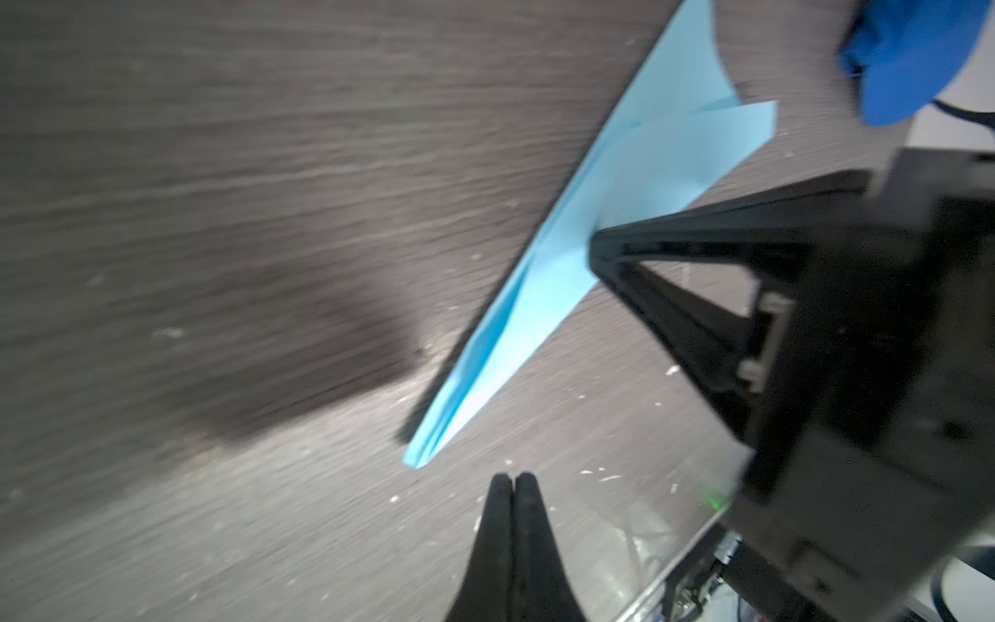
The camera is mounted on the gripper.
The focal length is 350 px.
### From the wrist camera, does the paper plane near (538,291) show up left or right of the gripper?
right

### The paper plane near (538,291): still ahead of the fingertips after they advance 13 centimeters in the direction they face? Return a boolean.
false

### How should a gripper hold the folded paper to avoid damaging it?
Gently, without crushing the folds.

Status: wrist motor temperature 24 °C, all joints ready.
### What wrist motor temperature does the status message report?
24 °C

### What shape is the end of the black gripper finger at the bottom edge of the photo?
Narrow and tapered.

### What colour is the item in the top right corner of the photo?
It is bright blue.

